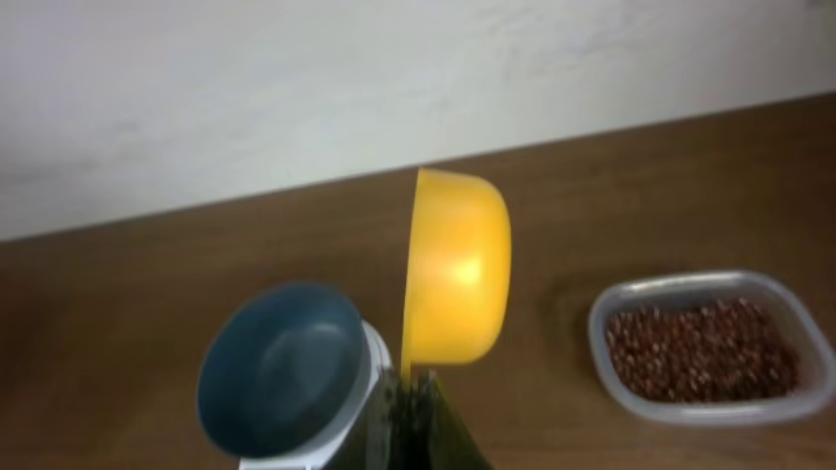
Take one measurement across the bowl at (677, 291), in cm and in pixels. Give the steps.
True span ≈ 12.5 cm
Opposite edges: (707, 271), (716, 424)
Span in the image = √((716 - 707)² + (424 - 271)²) = 153 px
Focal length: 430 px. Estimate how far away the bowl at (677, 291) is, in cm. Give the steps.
Depth = focal length · true span / span in the image = 430 · 12.5 / 153 = 35.1 cm
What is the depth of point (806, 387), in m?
0.313
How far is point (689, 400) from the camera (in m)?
0.335
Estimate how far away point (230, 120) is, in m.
0.602
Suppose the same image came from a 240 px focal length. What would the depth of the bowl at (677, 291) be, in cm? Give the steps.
Depth = focal length · true span / span in the image = 240 · 12.5 / 153 = 19.6 cm
